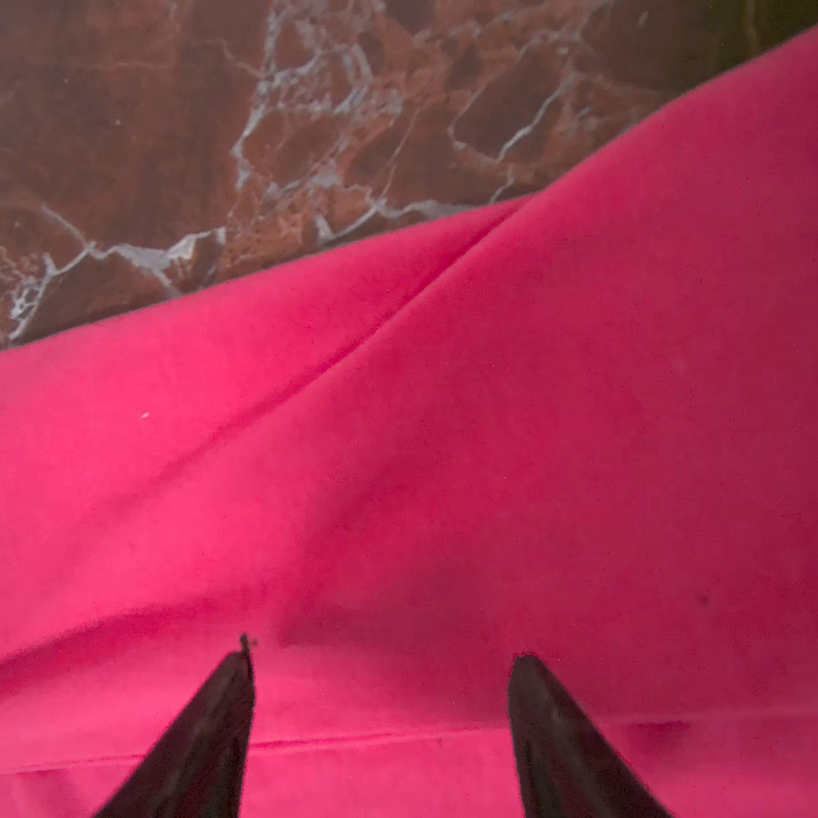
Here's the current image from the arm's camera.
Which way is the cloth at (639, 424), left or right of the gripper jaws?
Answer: Right.
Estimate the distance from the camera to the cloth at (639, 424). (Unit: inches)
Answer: Roughly 3.8 inches.
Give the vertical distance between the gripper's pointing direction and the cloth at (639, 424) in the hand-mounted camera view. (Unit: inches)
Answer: Up 1.7 inches.
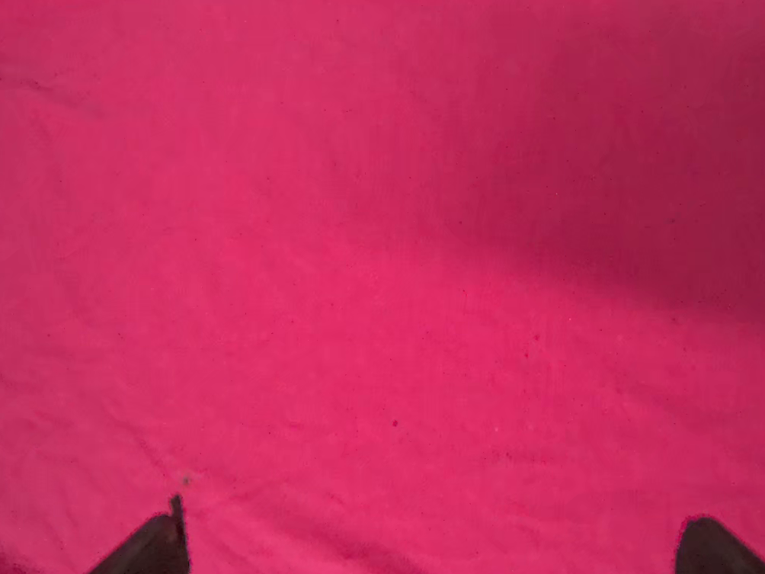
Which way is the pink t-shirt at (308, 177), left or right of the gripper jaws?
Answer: Left.
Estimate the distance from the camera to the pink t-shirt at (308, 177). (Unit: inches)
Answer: Roughly 8.8 inches.
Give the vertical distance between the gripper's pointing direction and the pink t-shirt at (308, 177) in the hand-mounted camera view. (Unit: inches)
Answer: Up 0.5 inches.
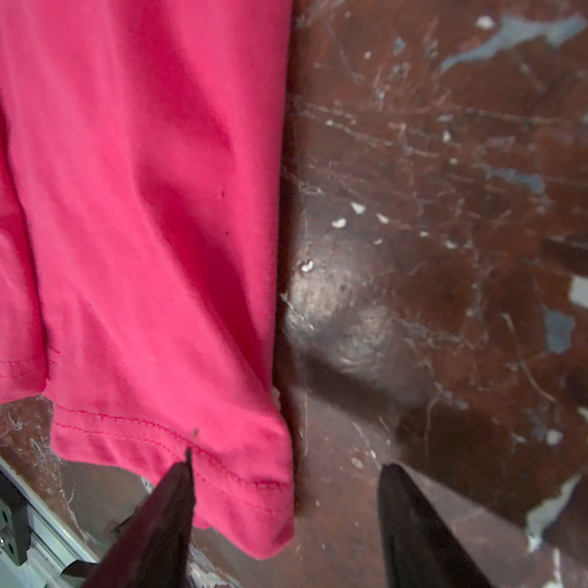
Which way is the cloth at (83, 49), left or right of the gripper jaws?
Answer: Left.
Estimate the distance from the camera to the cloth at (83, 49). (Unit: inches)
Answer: Roughly 4.2 inches.
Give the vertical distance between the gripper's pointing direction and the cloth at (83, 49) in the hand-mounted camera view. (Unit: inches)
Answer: Up 3.5 inches.
